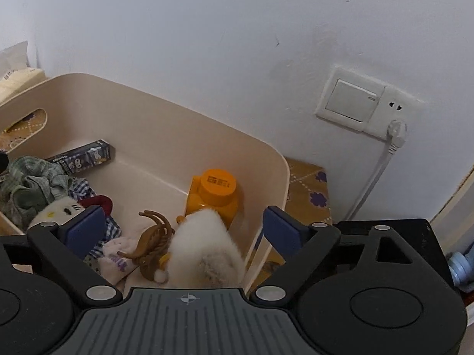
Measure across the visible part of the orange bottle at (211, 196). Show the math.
True size: about 5.1 cm
Edges: (188, 193), (240, 200)
Size in the image = sqrt((240 - 188)^2 + (200 - 193)^2) = 52 px
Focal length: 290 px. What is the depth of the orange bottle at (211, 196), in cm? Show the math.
Distance from the camera = focal length * true size / size in the image = 290 * 5.1 / 52 = 28.4 cm
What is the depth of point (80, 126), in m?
0.351
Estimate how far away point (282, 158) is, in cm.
26.6
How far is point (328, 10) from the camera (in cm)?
31.5
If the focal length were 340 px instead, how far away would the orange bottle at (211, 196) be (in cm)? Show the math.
Distance from the camera = focal length * true size / size in the image = 340 * 5.1 / 52 = 33.3 cm
